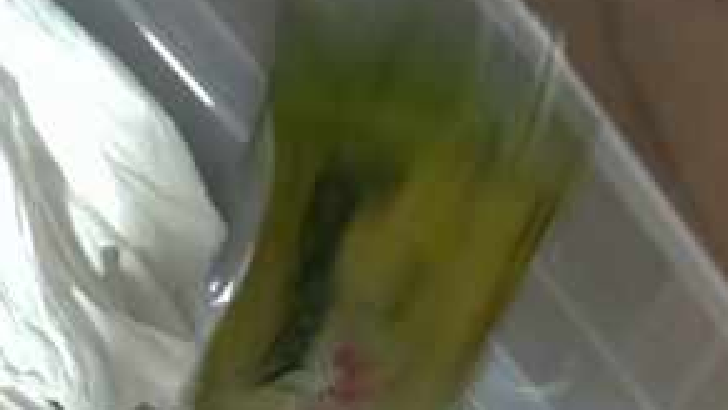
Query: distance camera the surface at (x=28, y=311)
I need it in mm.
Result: 143 millimeters
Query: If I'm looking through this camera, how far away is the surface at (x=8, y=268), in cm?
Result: 14.2 centimeters
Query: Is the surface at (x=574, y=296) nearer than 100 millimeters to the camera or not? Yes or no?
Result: no
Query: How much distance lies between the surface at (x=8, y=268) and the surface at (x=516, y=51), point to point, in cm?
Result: 15.8 centimeters
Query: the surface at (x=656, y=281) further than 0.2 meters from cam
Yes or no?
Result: yes
